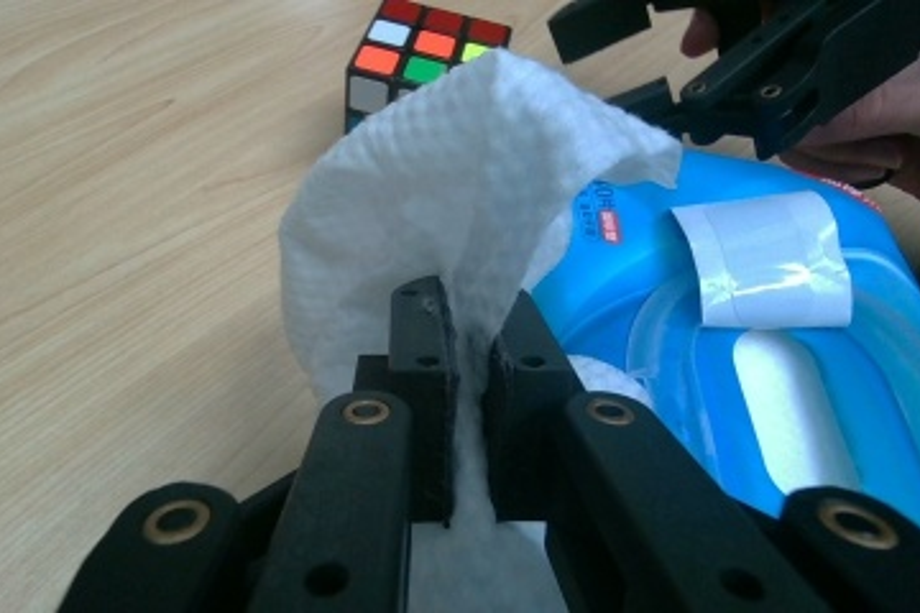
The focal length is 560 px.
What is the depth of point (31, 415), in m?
0.178
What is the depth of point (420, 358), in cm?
8.2
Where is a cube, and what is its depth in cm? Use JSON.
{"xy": [420, 39], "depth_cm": 21.6}
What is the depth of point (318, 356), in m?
0.124
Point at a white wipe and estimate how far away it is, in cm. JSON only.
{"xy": [775, 277], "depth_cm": 14.8}
